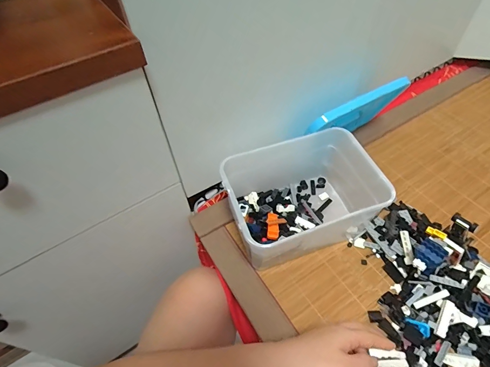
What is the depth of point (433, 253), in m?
0.404
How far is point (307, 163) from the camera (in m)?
0.399
